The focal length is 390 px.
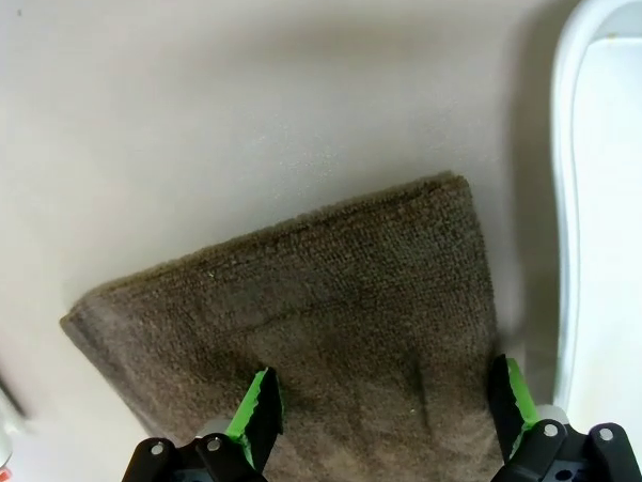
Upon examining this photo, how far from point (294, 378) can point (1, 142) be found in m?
0.16

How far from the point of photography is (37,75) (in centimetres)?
11.0

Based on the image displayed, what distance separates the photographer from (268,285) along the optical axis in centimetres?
13.0

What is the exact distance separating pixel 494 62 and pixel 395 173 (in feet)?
0.16

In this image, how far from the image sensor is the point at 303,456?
15.3 cm

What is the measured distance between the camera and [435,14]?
0.330 feet

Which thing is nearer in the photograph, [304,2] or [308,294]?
[304,2]

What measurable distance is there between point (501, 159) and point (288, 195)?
0.07m

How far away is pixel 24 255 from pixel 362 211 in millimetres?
145

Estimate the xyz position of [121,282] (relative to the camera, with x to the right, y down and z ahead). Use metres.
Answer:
(-0.077, 0.016, 0.137)

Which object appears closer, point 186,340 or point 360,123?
point 360,123

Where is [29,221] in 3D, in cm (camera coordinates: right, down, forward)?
(-12.1, -1.0, 13.1)

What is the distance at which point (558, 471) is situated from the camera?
72 millimetres

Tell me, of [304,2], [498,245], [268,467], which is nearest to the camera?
[304,2]

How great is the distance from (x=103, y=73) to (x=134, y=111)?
0.77 inches

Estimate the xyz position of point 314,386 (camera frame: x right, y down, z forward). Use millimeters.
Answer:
(-2, 55, 140)

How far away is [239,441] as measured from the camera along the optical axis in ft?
0.29

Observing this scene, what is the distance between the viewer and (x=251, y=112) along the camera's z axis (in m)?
0.11

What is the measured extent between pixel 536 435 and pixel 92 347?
16.9 cm

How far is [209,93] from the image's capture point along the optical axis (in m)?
0.11

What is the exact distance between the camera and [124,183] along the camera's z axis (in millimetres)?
124

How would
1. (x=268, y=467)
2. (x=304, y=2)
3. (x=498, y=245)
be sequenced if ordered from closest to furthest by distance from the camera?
(x=304, y=2) < (x=498, y=245) < (x=268, y=467)

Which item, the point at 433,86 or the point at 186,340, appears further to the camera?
the point at 186,340
